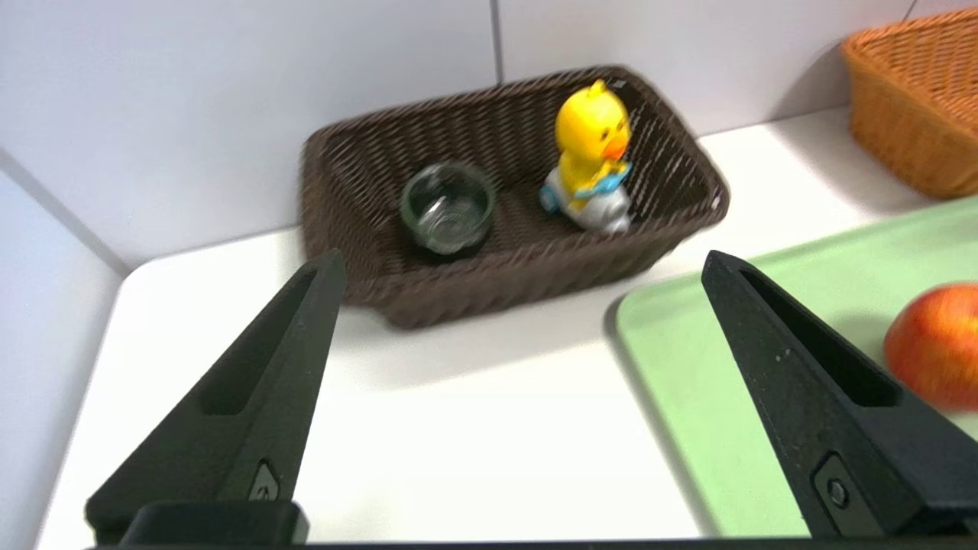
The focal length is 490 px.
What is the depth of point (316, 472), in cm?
34.7
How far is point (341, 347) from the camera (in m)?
0.41
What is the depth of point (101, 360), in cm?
43.0
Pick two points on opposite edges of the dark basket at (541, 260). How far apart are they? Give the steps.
Real size ≈ 29.7 cm
Edge pixels: (305, 239), (703, 154)
Size in pixels = √((703 - 305)² + (239 - 154)²) = 407 px
